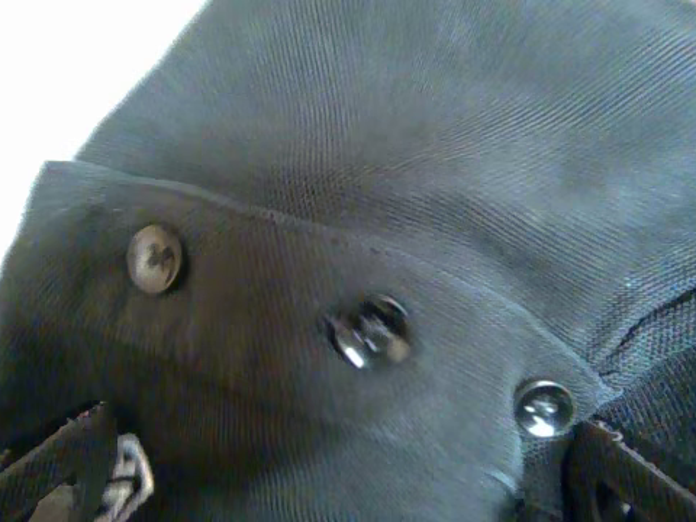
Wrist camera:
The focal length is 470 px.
Query: Not the pixel distance, the real one: how far is the surface at (225, 338) from the surface at (110, 432)? Give it in cm.
Result: 2.9
Query: Work out how far the surface at (590, 440) is from the surface at (545, 399). Give it in cm.
Result: 1.0
Query: What's the camera depth reading for the surface at (250, 460)? Give it in cm.
Result: 9.7
Query: Find the distance between the surface at (545, 399) and the camera. Give it in cm.
Result: 9.3
Query: In terms of depth, which comes first from the camera: the surface at (225, 338) or the surface at (54, 460)?
Result: surface at (54, 460)
Query: Estimate the distance from the camera to the surface at (590, 440). Give it in cm.
Result: 8.6
Query: So how far away from us is the surface at (342, 396) in this picture? Give it in cm.
Result: 9.7
